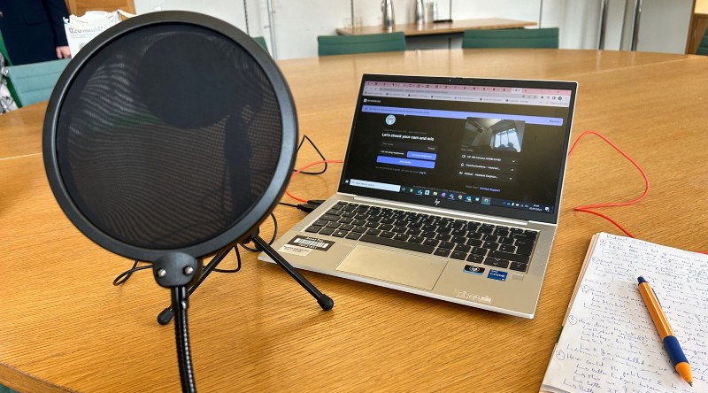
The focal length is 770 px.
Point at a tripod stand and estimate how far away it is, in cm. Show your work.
Location: (273, 256)
Opposite edges: (157, 316), (326, 295)
Span in the image = √((326 − 157)² + (316 − 295)²) = 170 px
Real span ≈ 16.7 cm
Depth = focal length × real span / span in the image = 770 × 16.7 / 170 = 75.6 cm
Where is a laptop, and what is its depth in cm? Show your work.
Location: (447, 191)
Opposite edges: (261, 258), (569, 127)
Span in the image = √((569 − 261)² + (258 − 127)²) = 335 px
Real span ≈ 39.1 cm
Depth = focal length × real span / span in the image = 770 × 39.1 / 335 = 89.9 cm
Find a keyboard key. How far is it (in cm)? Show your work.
Location: (397, 243)
Opposite edges: (360, 237), (433, 250)
Span in the image = √((433 − 360)² + (250 − 237)²) = 74 px
Real span ≈ 7.9 cm
Depth = focal length × real span / span in the image = 770 × 7.9 / 74 = 82.2 cm
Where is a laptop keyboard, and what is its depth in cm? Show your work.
Location: (429, 234)
Opposite edges: (318, 218), (532, 250)
Span in the image = √((532 − 318)² + (250 − 218)²) = 216 px
Real span ≈ 23.9 cm
Depth = focal length × real span / span in the image = 770 × 23.9 / 216 = 85.2 cm
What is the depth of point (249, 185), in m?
0.615
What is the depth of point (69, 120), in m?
0.643
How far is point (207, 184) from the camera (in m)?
0.619
